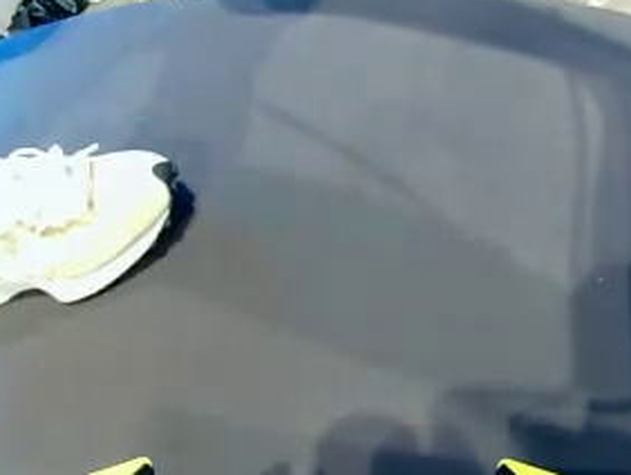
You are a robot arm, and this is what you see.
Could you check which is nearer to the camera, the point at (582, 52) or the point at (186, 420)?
The point at (186, 420).

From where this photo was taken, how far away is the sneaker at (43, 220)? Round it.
13 in.

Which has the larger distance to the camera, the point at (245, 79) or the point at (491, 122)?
The point at (245, 79).

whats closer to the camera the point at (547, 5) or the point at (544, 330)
The point at (544, 330).

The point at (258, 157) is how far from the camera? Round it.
16 in.

